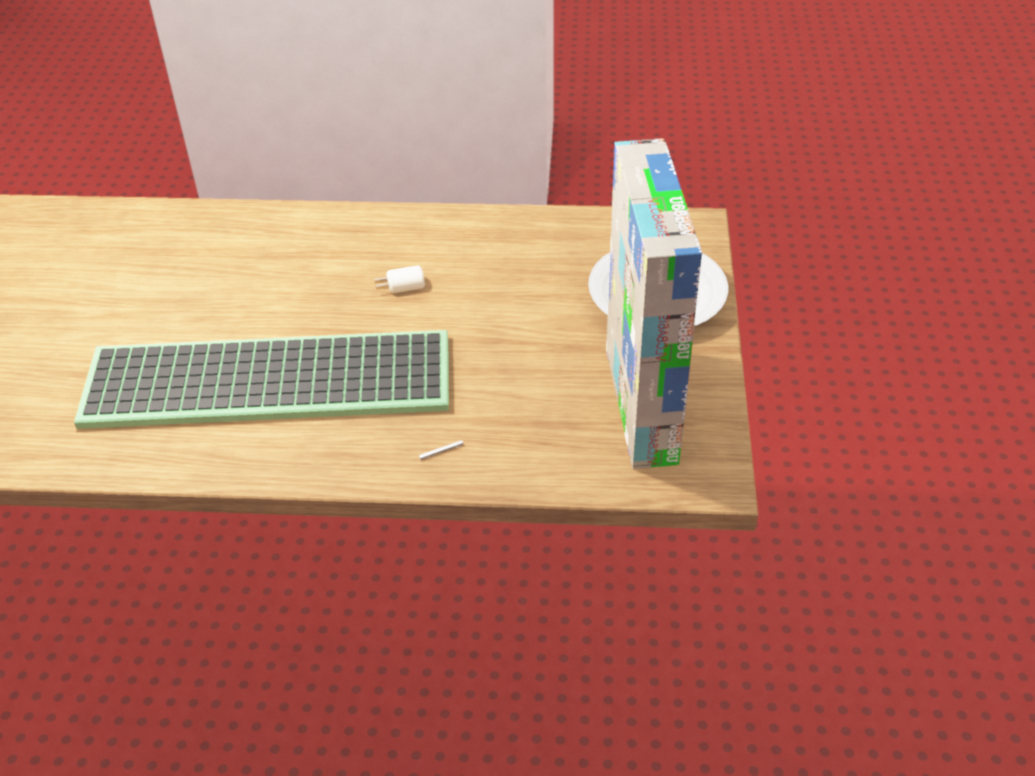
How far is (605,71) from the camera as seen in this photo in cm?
344.8

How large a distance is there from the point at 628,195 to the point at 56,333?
77.3cm

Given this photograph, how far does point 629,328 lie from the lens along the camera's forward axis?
4.237 feet

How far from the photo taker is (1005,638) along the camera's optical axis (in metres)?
2.092

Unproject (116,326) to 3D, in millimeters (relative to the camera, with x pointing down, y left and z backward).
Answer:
(-78, 509, -1544)

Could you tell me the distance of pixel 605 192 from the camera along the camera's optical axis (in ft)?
9.963

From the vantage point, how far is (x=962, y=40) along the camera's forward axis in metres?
3.529

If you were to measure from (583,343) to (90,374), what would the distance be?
0.597 meters

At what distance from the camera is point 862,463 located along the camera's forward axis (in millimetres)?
2382

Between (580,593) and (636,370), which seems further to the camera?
(580,593)

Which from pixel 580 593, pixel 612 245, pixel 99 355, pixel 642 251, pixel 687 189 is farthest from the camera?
pixel 687 189

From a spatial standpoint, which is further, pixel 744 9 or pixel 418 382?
pixel 744 9

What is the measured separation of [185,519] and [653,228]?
143.4 centimetres

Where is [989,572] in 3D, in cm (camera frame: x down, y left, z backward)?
(33.2, -85.2, -219.2)

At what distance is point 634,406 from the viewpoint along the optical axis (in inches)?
51.21

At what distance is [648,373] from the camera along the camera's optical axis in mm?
1251

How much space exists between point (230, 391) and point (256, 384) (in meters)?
0.031
